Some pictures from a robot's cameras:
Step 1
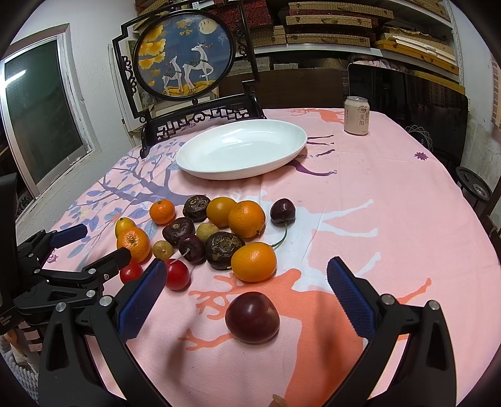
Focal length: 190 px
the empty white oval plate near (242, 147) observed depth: 408 mm
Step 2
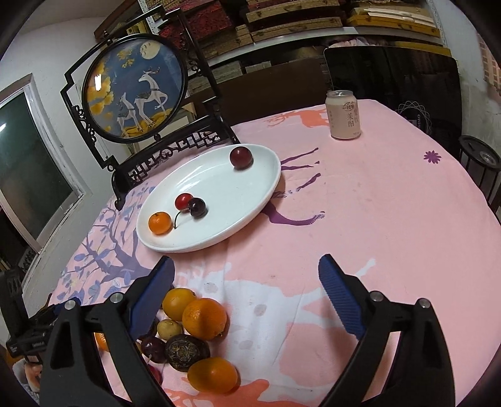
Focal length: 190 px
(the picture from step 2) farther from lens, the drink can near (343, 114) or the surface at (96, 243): the surface at (96, 243)
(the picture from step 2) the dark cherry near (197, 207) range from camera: 278 mm
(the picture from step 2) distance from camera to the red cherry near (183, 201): 296 mm
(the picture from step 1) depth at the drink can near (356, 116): 367 mm
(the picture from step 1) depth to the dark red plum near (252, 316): 116 mm
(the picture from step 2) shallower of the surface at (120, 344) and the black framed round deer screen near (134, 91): the surface at (120, 344)
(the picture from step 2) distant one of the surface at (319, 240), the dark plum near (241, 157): the dark plum near (241, 157)
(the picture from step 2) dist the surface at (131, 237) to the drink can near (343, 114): 459 mm
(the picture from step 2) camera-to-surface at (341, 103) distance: 283 mm
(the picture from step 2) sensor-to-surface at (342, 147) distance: 309 mm
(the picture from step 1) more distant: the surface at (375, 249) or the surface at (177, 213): the surface at (177, 213)
